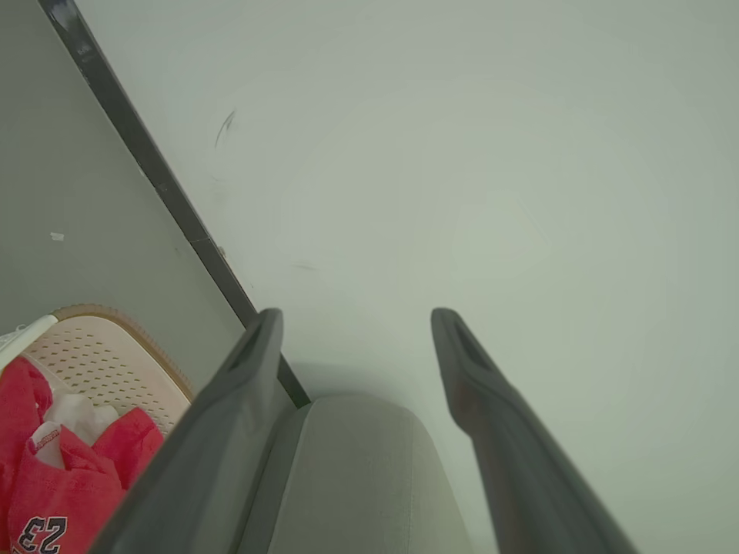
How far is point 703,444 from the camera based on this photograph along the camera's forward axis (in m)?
0.790

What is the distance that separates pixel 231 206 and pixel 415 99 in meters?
0.337

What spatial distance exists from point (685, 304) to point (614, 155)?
0.976ft

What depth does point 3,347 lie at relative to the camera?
0.250m

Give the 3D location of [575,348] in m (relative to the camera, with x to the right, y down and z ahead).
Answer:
(0.373, 0.131, 0.689)

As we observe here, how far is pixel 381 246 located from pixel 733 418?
0.783 m

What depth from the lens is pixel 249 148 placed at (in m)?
0.549

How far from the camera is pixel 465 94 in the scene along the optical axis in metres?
0.466

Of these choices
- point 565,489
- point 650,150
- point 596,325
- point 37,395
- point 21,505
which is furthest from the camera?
point 596,325

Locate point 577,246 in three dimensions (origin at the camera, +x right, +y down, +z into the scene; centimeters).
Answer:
(31.4, -4.6, 56.9)

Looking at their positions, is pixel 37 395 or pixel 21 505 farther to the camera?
pixel 37 395

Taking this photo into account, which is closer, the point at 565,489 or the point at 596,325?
the point at 565,489

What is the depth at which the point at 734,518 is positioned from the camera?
95.2cm

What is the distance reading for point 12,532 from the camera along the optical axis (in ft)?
0.896

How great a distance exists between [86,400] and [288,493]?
360 mm

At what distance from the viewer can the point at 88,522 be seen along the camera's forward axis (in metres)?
0.313

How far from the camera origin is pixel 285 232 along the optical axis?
63.1 centimetres

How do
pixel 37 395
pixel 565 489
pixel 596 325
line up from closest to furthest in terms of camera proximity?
pixel 565 489
pixel 37 395
pixel 596 325

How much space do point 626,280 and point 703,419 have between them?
416 millimetres

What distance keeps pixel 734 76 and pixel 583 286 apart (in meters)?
0.325

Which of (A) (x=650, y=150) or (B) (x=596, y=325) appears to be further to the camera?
(B) (x=596, y=325)

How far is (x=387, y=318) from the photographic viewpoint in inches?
28.18

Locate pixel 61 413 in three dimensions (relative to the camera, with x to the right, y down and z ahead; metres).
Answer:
(-0.336, 0.150, 0.399)
